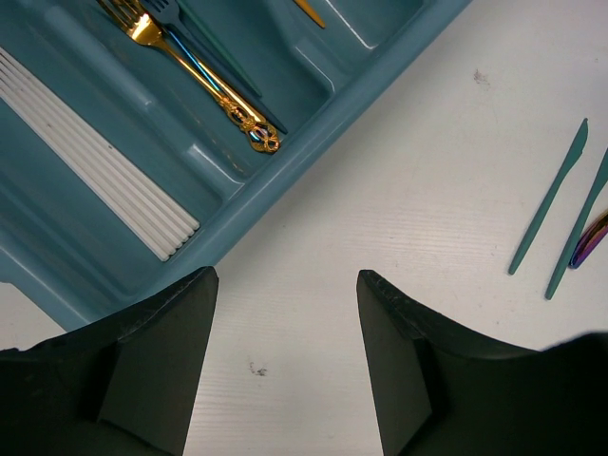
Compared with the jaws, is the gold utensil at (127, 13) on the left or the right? Left, that's it.
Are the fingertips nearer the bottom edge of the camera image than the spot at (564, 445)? No.
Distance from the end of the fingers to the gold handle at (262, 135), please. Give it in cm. 20.5cm from the fingertips.
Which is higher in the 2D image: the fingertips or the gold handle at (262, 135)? The gold handle at (262, 135) is higher in the 2D image.
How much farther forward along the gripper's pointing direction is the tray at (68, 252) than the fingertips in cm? It's 6.9cm.
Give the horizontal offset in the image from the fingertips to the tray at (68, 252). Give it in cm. My estimate is 15.5cm left.
